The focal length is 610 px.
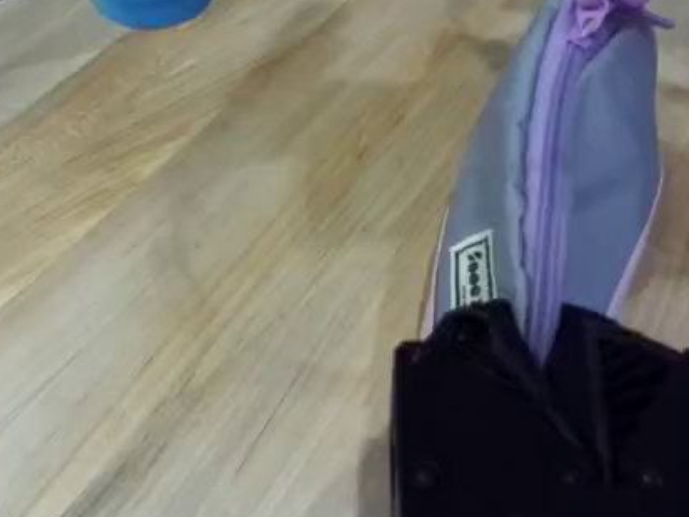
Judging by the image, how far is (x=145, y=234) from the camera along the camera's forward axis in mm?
308

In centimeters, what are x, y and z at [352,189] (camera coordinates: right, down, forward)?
(0.5, -3.6, 32.1)

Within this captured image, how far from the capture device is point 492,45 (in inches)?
14.90

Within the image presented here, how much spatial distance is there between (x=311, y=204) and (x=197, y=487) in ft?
0.48

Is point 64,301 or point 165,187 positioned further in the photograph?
point 165,187

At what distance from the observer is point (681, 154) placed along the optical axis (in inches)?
13.03

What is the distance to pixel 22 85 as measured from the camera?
0.36m

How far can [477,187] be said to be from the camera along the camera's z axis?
0.20 m

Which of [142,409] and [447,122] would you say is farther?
[447,122]

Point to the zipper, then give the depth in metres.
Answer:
(551, 152), 0.190 metres

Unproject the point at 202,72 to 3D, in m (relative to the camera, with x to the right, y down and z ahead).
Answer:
(-0.084, -0.110, 0.368)

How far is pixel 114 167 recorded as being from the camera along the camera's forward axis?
0.33m

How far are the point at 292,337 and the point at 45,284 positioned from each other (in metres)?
0.12

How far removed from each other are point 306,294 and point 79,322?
0.10 metres

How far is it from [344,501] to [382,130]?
19.8 cm

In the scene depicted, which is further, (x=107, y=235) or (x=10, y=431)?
(x=107, y=235)

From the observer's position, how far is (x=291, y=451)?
25.1 cm

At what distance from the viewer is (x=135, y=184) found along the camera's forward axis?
1.065ft
